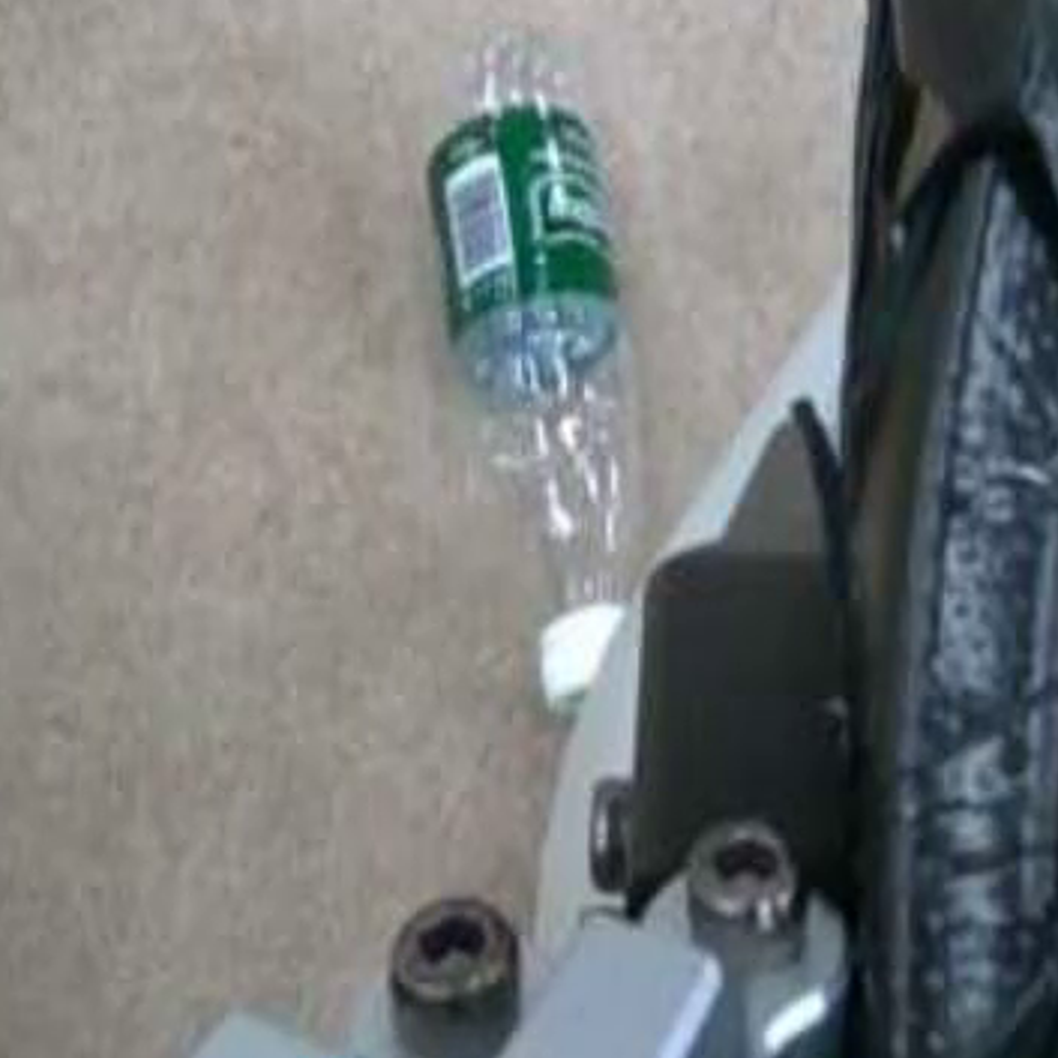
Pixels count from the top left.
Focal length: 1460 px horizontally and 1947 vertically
Any idea how wide the green label near (514,178) is? Use centimeters. 5.6 cm
